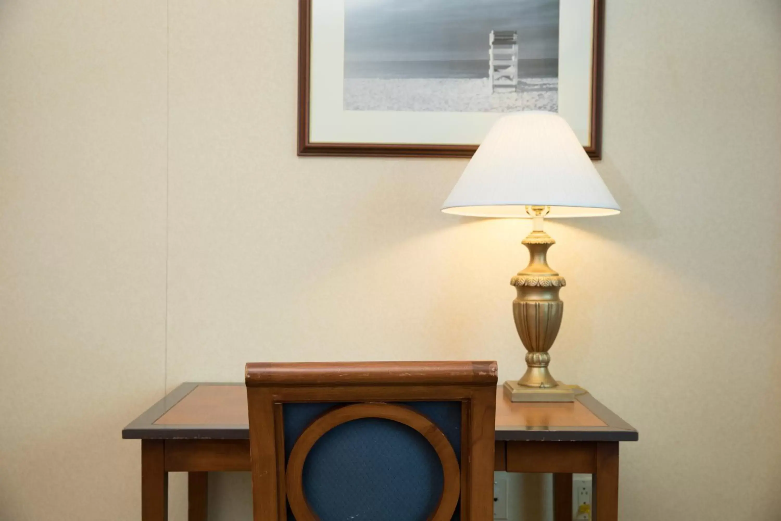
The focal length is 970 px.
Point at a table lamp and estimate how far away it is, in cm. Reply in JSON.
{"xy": [536, 194], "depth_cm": 202.1}
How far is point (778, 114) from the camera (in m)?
2.425
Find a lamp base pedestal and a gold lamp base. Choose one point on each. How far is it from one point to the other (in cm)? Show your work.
Lamp base pedestal: pixel (541, 392), depth ≈ 218.6 cm
Gold lamp base: pixel (537, 318), depth ≈ 217.4 cm
Gap across the image ≈ 16.6 cm
Depth gap = 218.6 − 217.4 = 1.2 cm
Total distance = √(gap across the image² + depth gap²) = √(16.6² + 1.2²) = 16.6 cm
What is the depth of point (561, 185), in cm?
203.9
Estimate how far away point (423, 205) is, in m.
2.420
